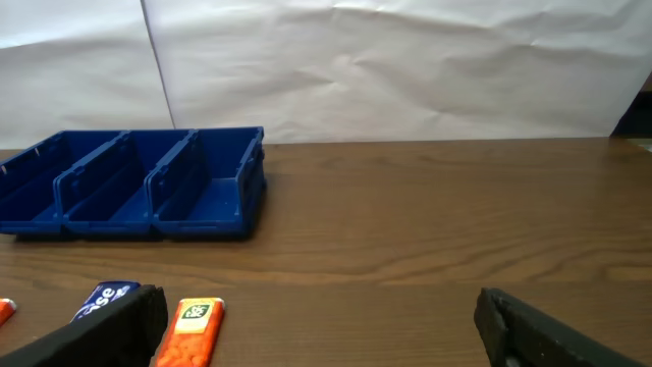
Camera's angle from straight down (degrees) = 60°
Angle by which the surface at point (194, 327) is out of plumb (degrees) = 89°
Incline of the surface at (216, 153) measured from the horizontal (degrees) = 88°
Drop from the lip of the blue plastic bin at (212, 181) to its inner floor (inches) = 3.2 inches
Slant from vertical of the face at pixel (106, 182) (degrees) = 0°
